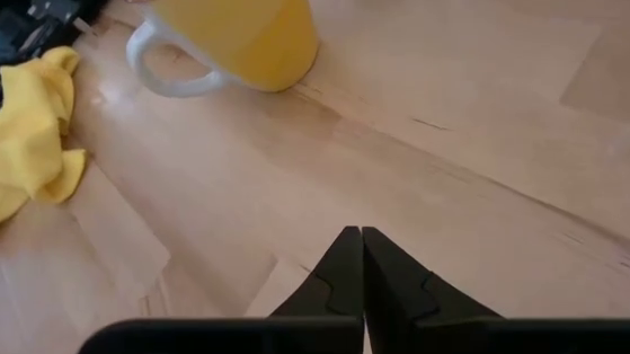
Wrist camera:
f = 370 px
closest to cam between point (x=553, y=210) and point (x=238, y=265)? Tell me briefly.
Looks like point (x=553, y=210).
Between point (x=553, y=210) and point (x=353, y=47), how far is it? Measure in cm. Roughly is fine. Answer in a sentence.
That's roughly 16 cm.
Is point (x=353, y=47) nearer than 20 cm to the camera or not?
no
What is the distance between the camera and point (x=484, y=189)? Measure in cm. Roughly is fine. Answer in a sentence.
The depth is 17 cm.
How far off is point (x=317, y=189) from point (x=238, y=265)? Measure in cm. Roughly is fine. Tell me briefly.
Somewhere around 7 cm.
